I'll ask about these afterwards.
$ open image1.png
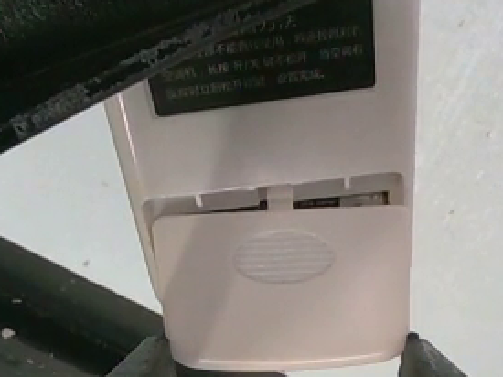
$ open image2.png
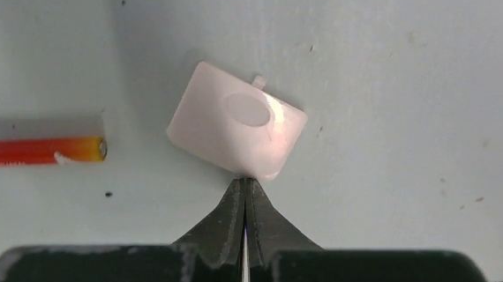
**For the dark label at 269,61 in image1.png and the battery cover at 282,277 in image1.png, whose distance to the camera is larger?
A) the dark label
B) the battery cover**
B

